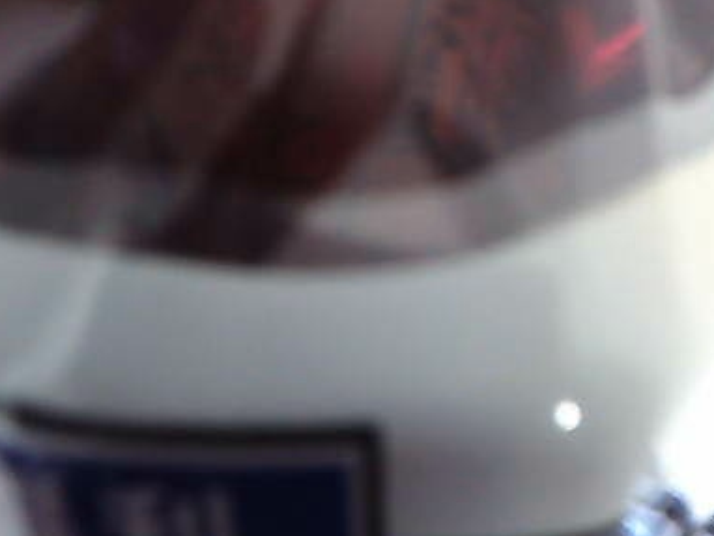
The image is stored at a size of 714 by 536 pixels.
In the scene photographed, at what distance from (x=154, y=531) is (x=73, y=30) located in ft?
0.473

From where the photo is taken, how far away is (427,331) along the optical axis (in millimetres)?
310

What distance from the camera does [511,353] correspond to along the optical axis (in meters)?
0.336

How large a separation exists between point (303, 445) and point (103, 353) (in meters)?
0.067

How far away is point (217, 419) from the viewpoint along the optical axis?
0.848 ft

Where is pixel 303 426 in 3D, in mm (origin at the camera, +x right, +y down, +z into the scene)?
(-16, 48, 253)

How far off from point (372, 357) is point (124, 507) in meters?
0.096

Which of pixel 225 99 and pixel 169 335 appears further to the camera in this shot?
pixel 169 335

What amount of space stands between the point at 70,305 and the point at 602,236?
0.209 metres

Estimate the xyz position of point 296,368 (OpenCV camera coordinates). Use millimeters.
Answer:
(-19, 31, 260)

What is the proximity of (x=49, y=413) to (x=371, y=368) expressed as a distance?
0.104m

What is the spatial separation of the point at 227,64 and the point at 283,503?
11.9cm

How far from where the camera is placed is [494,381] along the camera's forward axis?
335 mm

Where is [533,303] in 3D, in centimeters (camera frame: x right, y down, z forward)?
(6.9, 1.4, 33.0)

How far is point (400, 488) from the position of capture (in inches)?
10.24

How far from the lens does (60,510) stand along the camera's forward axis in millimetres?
228

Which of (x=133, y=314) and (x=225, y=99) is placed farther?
(x=133, y=314)

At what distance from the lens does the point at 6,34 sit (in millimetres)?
211

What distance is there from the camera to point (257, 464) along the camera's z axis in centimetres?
24.3

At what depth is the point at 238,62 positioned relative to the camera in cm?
22.4
